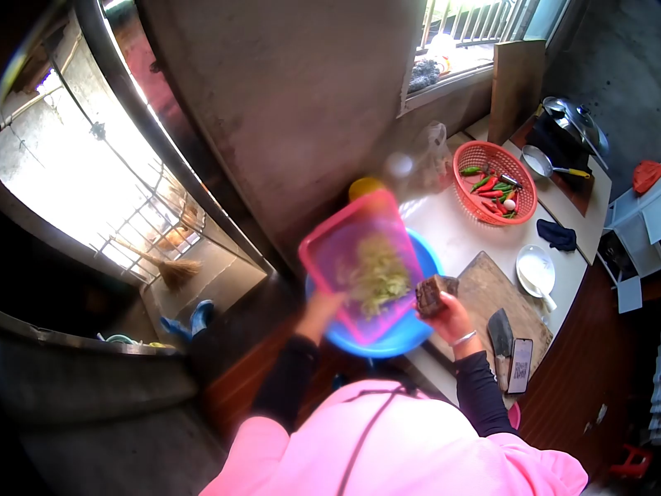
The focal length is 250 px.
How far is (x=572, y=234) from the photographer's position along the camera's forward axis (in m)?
0.650

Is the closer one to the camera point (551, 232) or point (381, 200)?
point (381, 200)

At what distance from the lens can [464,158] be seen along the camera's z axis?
77.6cm

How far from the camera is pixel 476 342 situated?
39.2 centimetres

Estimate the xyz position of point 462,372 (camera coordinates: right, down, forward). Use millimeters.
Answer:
(230, 224, 368)

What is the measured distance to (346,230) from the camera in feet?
1.844

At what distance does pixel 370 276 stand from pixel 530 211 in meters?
0.588

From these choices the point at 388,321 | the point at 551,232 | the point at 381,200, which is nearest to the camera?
the point at 381,200

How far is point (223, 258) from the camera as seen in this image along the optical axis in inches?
68.03

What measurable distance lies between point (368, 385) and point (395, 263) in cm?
28.7

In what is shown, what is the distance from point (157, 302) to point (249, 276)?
92.6cm

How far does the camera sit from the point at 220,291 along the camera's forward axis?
1452mm

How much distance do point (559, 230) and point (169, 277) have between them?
2322 mm

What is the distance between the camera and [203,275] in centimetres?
192.6

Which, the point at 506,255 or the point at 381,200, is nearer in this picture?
the point at 381,200

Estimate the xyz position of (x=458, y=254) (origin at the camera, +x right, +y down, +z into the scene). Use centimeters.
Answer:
(37.8, 1.9, 68.3)

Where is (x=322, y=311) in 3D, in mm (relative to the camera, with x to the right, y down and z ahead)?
(-16, 116, 459)

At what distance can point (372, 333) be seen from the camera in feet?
1.941

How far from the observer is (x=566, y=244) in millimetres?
640

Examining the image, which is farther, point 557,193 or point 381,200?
point 557,193

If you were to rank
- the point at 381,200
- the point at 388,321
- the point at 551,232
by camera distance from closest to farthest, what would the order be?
the point at 381,200, the point at 388,321, the point at 551,232

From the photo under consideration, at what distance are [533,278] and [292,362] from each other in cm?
75.9

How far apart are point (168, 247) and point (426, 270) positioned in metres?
1.934
